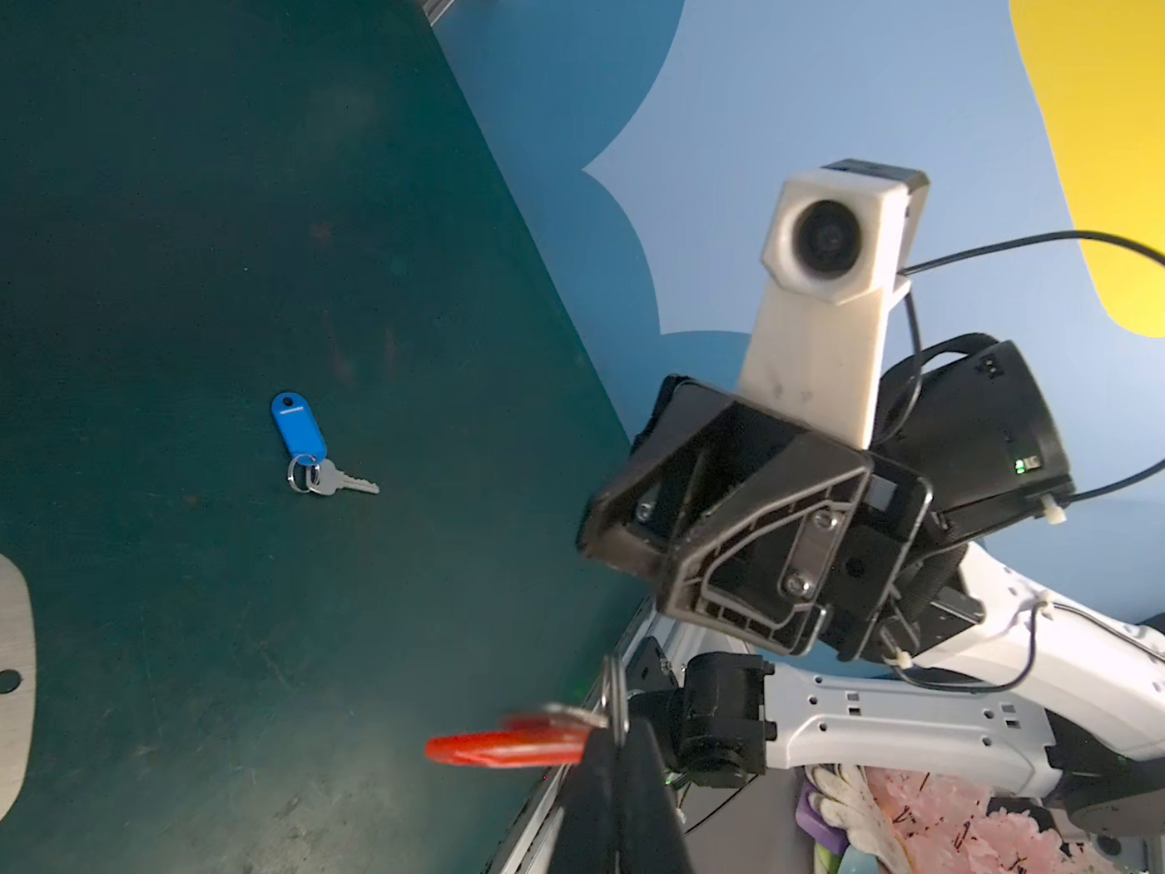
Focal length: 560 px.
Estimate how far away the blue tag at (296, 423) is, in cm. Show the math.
True span ~ 5.0 cm
Endpoints: (283, 393), (314, 465)
Span in the image = sqrt((314 - 283)**2 + (465 - 393)**2) = 78 px
Depth = focal length * true span / span in the image = 560 * 5.0 / 78 = 35.9 cm
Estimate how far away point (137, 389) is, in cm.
29.8
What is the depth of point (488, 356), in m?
0.536
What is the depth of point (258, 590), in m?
0.314
